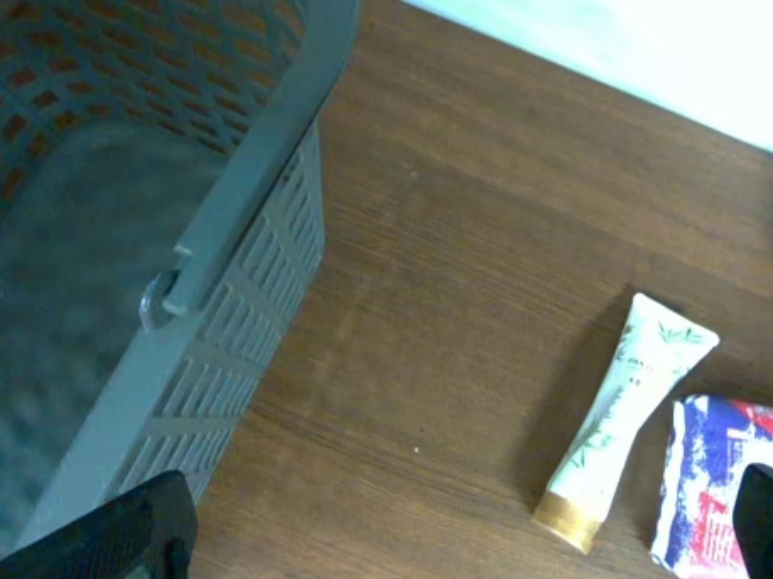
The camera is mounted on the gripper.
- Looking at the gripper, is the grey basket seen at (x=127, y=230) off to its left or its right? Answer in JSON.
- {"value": "left"}
